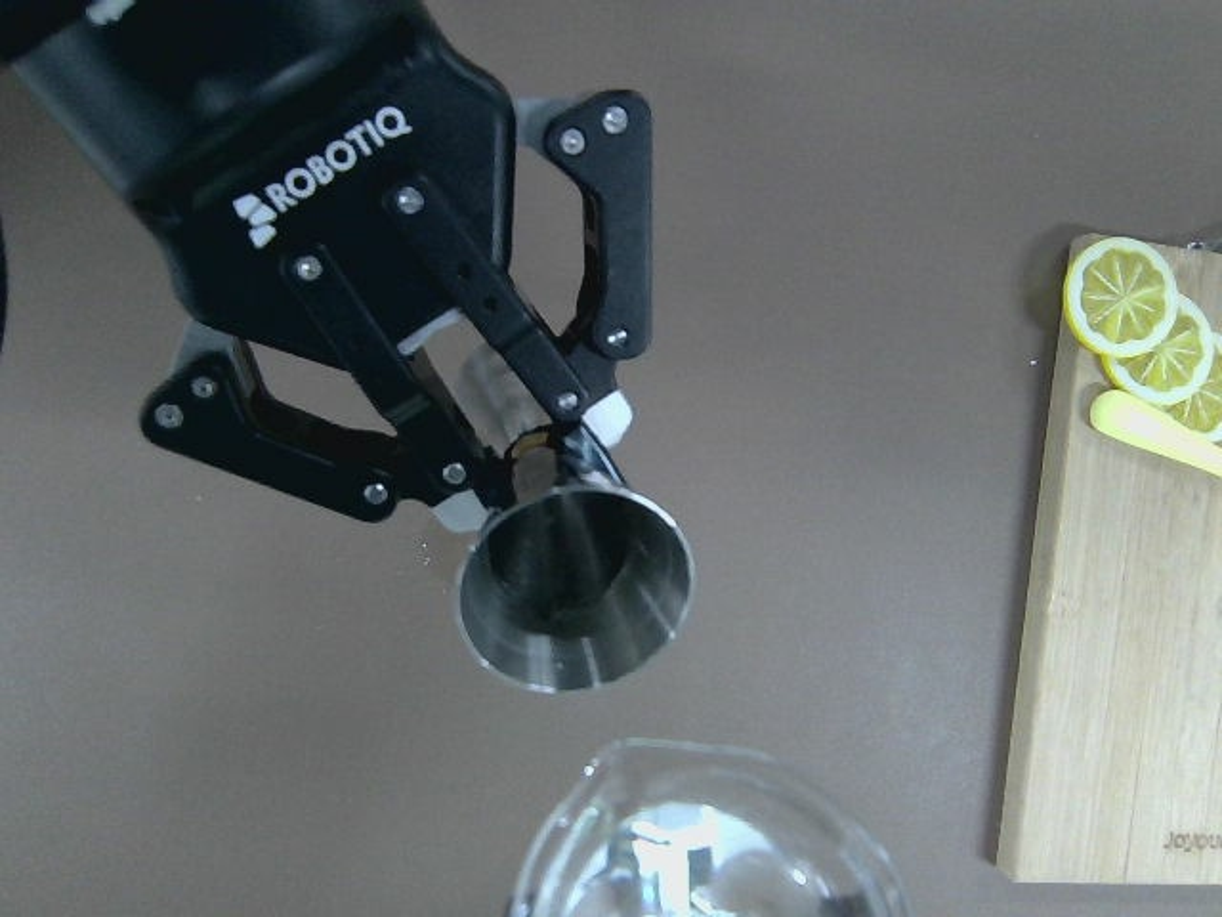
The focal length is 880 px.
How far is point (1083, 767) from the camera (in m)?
0.451
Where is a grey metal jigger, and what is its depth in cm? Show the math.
Position in the image: (575, 581)
Edge pixels: (487, 525), (682, 618)
Size in the image = √((682 − 487)² + (618 − 525)²) = 216 px
Physical size ≈ 4.6 cm
Depth = focal length × physical size / size in the image = 880 × 4.6 / 216 = 18.7 cm
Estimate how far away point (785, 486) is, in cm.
43.6
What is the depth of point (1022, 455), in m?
0.456
